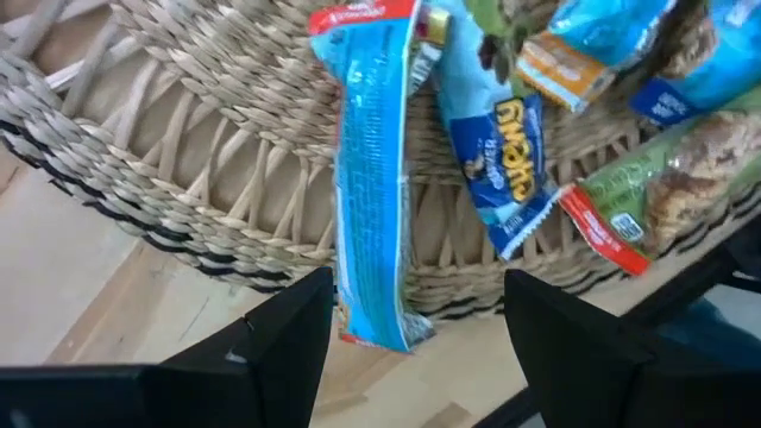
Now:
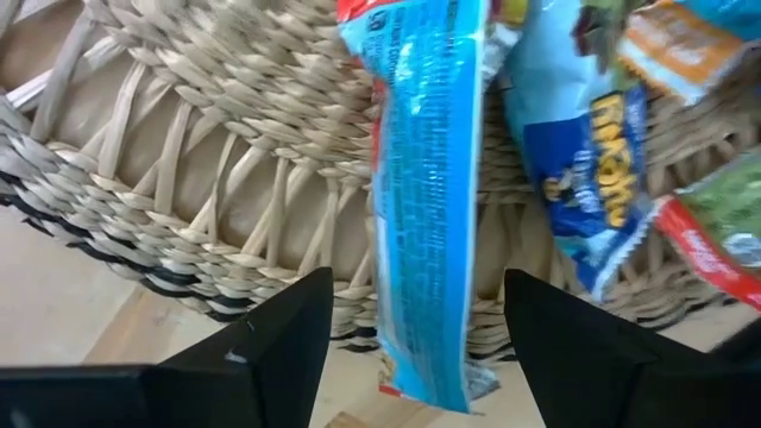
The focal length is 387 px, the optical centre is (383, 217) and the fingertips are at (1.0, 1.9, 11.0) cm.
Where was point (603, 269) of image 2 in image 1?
[515, 236]
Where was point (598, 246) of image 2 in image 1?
[506, 216]
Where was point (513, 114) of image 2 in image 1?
[443, 111]
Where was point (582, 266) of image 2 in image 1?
[496, 232]
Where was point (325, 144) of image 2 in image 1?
[298, 129]
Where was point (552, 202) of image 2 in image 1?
[471, 180]
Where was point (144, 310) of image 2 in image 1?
[143, 264]
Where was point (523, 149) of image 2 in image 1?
[451, 138]
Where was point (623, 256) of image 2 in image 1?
[533, 227]
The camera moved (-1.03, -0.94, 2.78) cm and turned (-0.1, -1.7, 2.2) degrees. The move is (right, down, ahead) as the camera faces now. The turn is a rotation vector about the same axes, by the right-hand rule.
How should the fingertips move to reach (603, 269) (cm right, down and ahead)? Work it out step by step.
Same point in image 1: (515, 236)
Lens distortion: small
With the camera's turn undone = (515, 236) rotated by (0.1, 1.7, -2.2) degrees = (529, 230)
Parallax in x = 529 - 603 = -74 px
Pixels from centre = 529 - 383 = 146 px
Depth = (focal length * move right - pixels from centre * move ahead) / parallax = (387 * (-1.03) - 146 * 2.78) / (-74) = (-398.61 - 405.88) / (-74) = -804.49 / (-74) = 10.9 cm
Right of the camera = (x - centre x) * depth / focal length = (603 - 383) * 10.9 / 387 = 6.2 cm
Down from the camera = (y - centre y) * depth / focal length = (269 - 217) * 10.9 / 387 = 1.5 cm
From the fingertips = (right, down, depth) - fingertips = (6.2, 1.5, 10.9) - (1.0, 1.9, 11.0) = (5.2, -0.4, -0.1) cm
Is that point where the fingertips would close? no
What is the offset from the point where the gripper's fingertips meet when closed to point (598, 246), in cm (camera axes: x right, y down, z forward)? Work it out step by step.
Same point in image 1: (506, 216)
Lens distortion: small
With the camera's turn undone = (506, 216) rotated by (0.1, 1.7, -2.2) degrees = (519, 210)
Parallax in x = 519 - 598 = -79 px
Pixels from centre = 519 - 383 = 136 px
Depth = (focal length * move right - pixels from centre * move ahead) / parallax = (387 * (-1.03) - 136 * 2.78) / (-79) = (-398.61 - 378.08) / (-79) = -776.69 / (-79) = 9.8 cm
Right of the camera = (x - centre x) * depth / focal length = (598 - 383) * 9.8 / 387 = 5.4 cm
Down from the camera = (y - centre y) * depth / focal length = (246 - 217) * 9.8 / 387 = 0.7 cm
From the fingertips = (right, down, depth) - fingertips = (5.4, 0.7, 9.8) - (1.0, 1.9, 11.0) = (4.4, -1.2, -1.2) cm
Is that point where the fingertips would close? maybe
